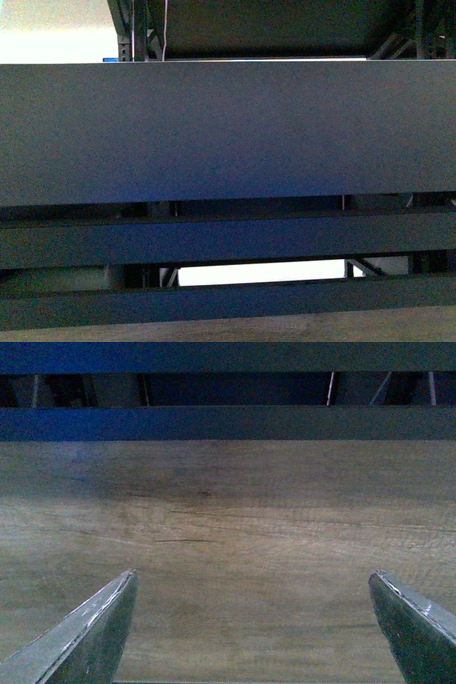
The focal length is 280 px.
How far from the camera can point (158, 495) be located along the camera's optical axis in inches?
10.76

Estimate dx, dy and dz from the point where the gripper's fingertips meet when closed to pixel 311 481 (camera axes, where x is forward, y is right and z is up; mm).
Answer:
(157, 68, 55)

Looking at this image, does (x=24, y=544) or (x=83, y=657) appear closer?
(x=83, y=657)

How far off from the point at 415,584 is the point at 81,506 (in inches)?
14.49

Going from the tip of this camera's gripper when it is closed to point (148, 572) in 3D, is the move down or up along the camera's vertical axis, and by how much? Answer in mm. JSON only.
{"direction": "down", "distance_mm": 41}

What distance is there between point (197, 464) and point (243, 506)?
5.9 cm

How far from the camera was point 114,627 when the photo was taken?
0.083 metres

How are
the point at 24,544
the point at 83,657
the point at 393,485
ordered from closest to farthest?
the point at 83,657 < the point at 393,485 < the point at 24,544

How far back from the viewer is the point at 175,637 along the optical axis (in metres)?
0.376

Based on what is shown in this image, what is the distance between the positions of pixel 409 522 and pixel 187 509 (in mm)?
217

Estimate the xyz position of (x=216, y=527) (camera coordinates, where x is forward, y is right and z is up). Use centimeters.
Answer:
(28.8, -1.1, -1.2)

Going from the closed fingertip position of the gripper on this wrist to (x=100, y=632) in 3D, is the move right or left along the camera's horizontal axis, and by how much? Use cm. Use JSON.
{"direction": "left", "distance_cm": 4.2}

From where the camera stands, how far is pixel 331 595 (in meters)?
0.324

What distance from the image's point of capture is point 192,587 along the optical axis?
0.329 m

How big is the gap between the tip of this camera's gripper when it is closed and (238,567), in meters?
0.213

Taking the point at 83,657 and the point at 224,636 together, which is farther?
the point at 224,636

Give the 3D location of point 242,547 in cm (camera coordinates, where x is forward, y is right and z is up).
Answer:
(29.8, 1.5, -3.3)

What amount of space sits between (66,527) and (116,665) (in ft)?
0.829

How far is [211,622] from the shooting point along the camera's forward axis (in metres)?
0.358

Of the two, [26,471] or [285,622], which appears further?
[285,622]

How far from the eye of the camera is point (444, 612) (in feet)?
0.248

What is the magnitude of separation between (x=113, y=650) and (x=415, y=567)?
322 millimetres

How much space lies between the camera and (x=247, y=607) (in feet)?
1.120

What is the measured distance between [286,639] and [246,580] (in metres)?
0.115

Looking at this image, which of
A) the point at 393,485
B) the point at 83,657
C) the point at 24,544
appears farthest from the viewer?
the point at 24,544

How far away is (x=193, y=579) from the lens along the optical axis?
32.2 centimetres

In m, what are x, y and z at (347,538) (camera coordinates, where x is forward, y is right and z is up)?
(0.287, 0.122, -0.023)
